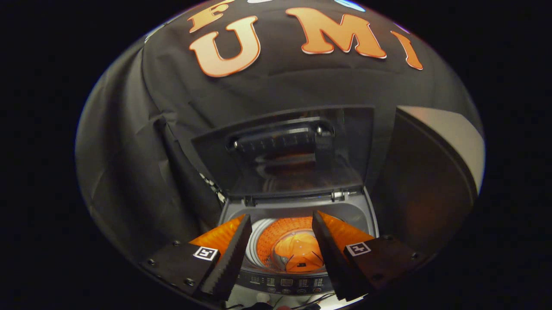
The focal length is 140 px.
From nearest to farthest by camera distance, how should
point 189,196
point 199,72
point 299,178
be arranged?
point 299,178
point 199,72
point 189,196

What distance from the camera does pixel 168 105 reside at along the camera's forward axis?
0.434m

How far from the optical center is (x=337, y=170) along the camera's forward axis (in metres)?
0.268

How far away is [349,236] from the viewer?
84 mm

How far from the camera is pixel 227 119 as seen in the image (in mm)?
552

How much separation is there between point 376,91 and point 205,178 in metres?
1.000

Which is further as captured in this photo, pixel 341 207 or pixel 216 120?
pixel 216 120

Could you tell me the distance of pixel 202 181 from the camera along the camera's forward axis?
0.697 metres

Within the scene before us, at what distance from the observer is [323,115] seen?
191mm

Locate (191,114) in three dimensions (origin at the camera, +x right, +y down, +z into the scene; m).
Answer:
(-0.411, -0.225, 0.522)

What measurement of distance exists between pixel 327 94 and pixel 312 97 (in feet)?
0.206

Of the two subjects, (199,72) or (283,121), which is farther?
(199,72)

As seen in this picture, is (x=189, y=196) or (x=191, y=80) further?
(x=189, y=196)

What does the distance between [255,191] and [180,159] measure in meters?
0.495

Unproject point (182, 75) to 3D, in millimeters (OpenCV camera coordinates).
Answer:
(-437, -419, 388)

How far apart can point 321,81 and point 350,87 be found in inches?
4.73

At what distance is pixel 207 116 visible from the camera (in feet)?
1.792

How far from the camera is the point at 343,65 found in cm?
36.1

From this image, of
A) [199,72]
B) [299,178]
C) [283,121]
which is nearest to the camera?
[283,121]

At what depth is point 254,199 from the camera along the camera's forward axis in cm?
33.4

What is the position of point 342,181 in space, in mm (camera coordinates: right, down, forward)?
(141, 63, 287)

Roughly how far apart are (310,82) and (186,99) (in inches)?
21.06

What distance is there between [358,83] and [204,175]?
0.921 metres
